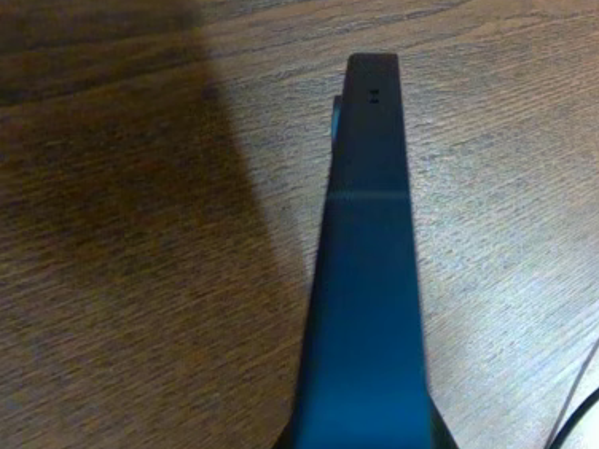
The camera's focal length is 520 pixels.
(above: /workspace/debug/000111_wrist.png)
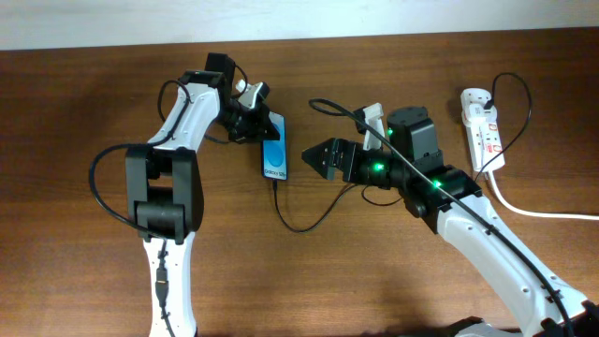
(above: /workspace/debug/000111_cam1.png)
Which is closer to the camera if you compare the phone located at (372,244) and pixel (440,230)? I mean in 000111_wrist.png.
The phone located at (372,244).
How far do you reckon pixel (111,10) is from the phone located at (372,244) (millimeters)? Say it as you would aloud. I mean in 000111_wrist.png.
Sixty millimetres.
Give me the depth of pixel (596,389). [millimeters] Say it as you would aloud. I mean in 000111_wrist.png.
Two hundred fifty-three millimetres.
